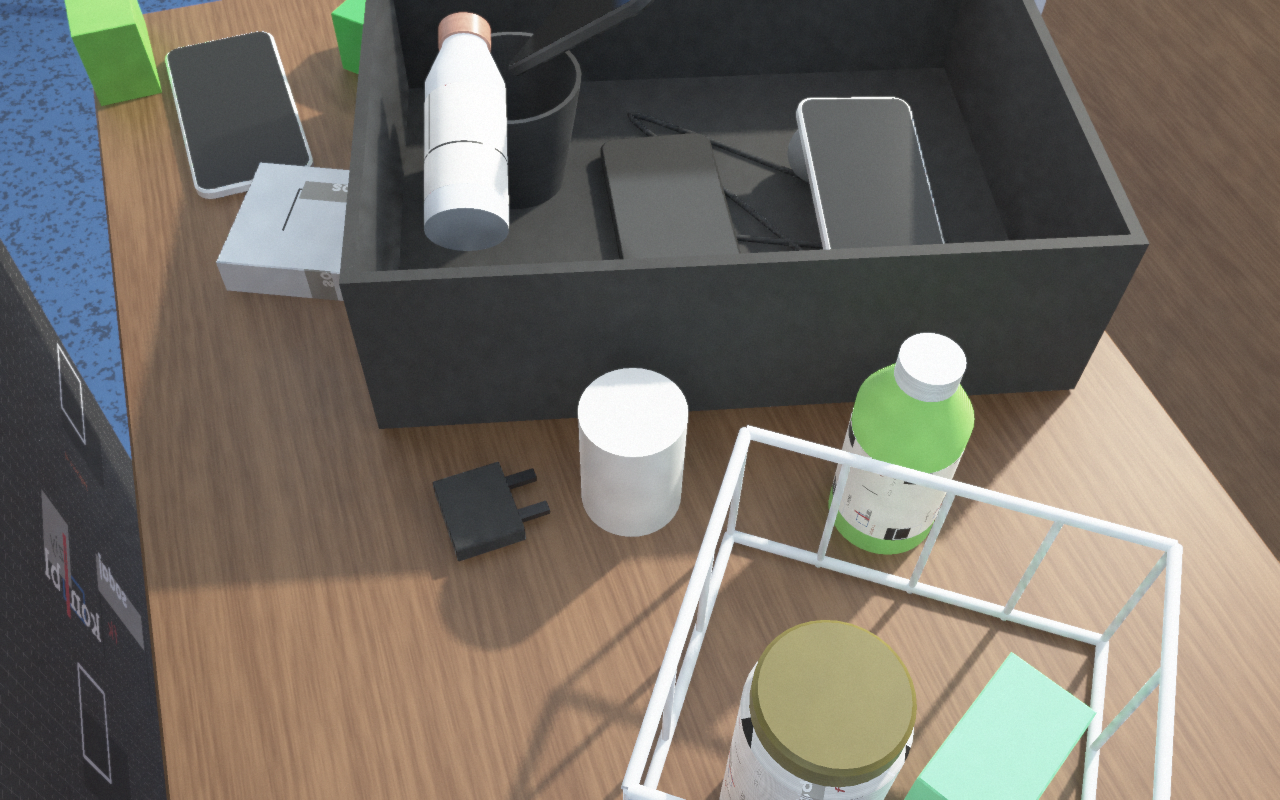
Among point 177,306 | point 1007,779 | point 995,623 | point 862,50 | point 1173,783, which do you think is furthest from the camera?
point 862,50

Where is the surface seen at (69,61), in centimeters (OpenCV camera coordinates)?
(-97.3, -57.7, 200.4)

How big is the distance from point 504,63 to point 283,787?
1.485 ft

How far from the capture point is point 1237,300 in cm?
105.0

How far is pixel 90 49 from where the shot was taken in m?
0.786

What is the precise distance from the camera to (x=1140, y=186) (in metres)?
1.136

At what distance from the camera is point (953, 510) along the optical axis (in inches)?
25.00

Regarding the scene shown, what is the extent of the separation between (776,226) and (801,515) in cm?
21.3

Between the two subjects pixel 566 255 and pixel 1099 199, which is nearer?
pixel 1099 199

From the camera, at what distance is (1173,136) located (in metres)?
1.075

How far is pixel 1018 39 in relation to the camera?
2.355ft

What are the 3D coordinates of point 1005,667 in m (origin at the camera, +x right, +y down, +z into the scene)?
(0.150, 0.110, 0.484)

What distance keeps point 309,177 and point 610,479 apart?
1.021 feet

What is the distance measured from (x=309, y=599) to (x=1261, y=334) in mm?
851

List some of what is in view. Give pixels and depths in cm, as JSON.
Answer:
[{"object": "jar", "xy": [822, 718], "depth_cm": 42.0}, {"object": "box", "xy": [288, 233], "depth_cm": 71.4}]

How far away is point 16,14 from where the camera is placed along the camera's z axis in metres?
2.080

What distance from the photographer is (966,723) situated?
0.469m

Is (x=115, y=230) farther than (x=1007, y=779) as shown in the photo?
Yes
